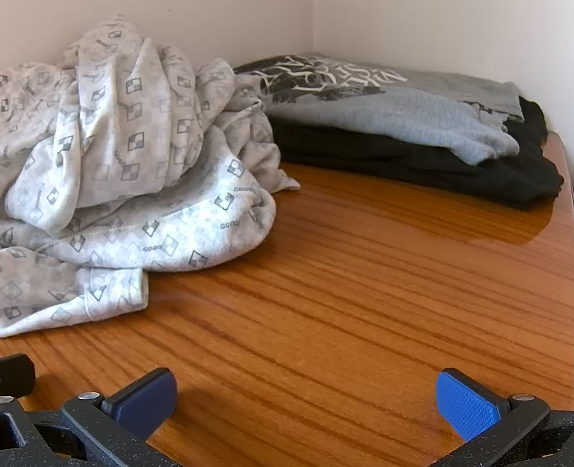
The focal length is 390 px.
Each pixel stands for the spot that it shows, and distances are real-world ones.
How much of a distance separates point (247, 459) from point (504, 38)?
0.611m

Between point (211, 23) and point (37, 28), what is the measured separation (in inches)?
8.58

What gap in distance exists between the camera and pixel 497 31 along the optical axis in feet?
1.561

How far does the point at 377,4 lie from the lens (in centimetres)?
55.6

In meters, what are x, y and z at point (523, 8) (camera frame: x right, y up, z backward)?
(0.333, 0.340, -0.438)

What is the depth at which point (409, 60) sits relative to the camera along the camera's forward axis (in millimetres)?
578

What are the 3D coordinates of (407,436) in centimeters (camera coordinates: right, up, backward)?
(4.5, -7.6, -13.1)

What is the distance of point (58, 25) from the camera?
0.951 feet

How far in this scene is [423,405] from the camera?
0.469 feet

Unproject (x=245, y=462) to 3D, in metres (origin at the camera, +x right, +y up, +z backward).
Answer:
(-0.016, -0.082, -0.126)

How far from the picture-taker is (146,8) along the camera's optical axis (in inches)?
14.06

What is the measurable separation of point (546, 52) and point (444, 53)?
0.161 m

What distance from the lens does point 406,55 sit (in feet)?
1.894

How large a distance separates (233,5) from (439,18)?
0.305 meters

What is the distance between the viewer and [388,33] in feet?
1.879

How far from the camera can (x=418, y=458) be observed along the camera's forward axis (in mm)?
122
